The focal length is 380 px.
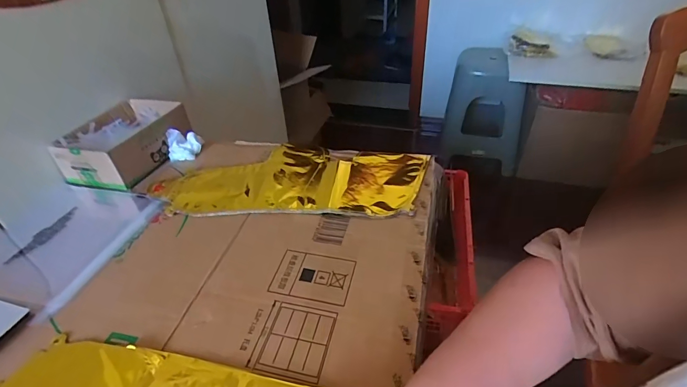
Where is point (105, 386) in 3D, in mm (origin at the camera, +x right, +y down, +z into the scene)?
(-218, 177, 344)

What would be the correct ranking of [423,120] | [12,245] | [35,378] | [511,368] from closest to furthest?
[511,368]
[35,378]
[12,245]
[423,120]

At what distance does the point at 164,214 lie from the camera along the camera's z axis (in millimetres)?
541

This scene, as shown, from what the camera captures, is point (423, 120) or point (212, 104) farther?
point (423, 120)

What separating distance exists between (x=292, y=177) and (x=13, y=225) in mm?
421

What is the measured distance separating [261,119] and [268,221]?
1.059m

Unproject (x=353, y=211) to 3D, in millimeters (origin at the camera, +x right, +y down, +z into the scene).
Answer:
(14, 25, 522)

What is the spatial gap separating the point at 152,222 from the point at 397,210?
0.348m

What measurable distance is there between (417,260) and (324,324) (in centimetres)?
13.9

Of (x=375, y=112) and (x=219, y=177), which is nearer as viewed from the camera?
(x=219, y=177)

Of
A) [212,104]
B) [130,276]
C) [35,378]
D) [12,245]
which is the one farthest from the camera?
[212,104]

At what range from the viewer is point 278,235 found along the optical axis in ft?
1.615

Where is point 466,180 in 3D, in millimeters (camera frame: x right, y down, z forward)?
(329, -34, 1002)

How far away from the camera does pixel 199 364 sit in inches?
13.98

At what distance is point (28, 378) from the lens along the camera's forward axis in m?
0.354

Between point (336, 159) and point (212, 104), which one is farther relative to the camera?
point (212, 104)

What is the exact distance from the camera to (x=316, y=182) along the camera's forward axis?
0.591m

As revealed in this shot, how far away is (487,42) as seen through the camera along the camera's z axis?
7.023 ft

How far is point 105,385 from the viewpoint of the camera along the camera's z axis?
0.345m

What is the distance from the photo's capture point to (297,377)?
0.348m

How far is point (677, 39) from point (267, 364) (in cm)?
83.6

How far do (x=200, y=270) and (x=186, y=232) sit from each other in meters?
0.078

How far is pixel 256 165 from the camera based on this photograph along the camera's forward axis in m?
0.616
